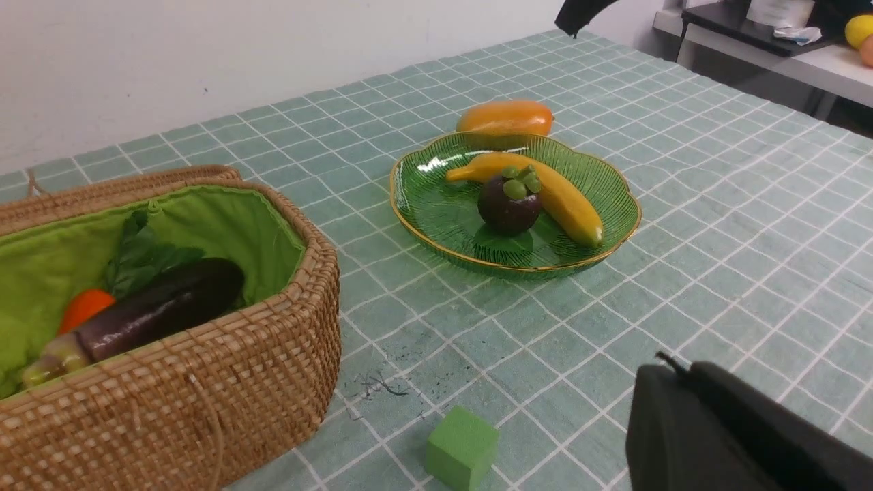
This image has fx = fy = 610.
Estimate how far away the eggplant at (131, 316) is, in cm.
41.3
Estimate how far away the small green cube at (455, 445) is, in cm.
40.4
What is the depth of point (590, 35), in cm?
113.3
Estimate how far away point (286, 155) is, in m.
0.720
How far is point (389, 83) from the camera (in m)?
0.904
